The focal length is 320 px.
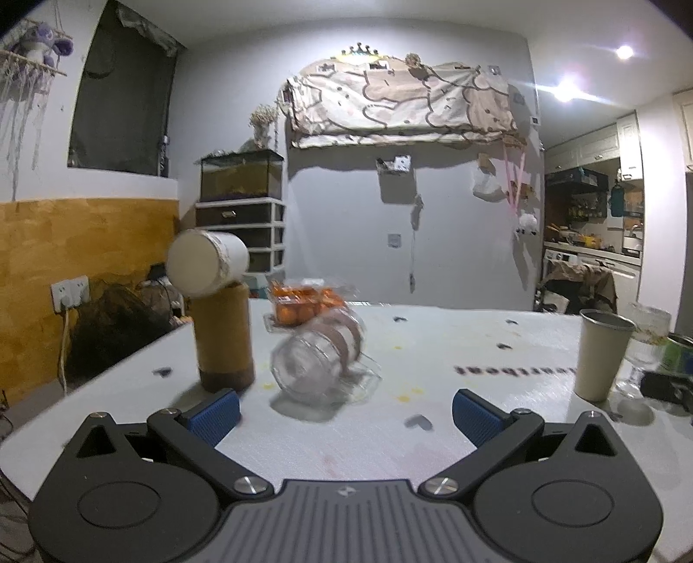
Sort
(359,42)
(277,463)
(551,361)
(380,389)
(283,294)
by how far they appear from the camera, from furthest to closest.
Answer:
1. (359,42)
2. (283,294)
3. (551,361)
4. (380,389)
5. (277,463)

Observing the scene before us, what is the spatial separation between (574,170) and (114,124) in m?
3.535

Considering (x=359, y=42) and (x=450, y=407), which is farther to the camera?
(x=359, y=42)

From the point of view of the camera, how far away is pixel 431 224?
1.298 m

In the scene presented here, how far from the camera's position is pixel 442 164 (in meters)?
1.215

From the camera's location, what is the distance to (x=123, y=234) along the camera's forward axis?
3.400 ft

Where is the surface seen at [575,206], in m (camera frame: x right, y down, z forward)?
(2.603, -1.249, 2.842)

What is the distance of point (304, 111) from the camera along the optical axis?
1.169m

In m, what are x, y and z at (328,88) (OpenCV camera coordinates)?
(-0.074, -0.994, 1.156)

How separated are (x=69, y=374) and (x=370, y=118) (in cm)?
145.9

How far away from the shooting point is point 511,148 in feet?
3.704

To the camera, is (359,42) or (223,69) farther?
(223,69)

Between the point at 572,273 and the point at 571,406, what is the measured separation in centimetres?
121.0

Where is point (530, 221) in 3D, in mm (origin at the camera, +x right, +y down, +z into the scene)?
(797, -409, 1192)

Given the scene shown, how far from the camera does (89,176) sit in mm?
805

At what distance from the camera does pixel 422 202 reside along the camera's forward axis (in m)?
1.276

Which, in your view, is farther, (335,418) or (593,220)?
(593,220)

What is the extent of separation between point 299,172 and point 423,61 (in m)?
0.786

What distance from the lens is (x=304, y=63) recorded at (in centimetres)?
114.8

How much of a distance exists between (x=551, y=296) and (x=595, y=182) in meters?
2.133

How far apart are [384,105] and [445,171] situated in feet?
1.271

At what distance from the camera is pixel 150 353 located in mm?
454

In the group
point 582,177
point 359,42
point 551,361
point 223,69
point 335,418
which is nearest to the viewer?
point 335,418
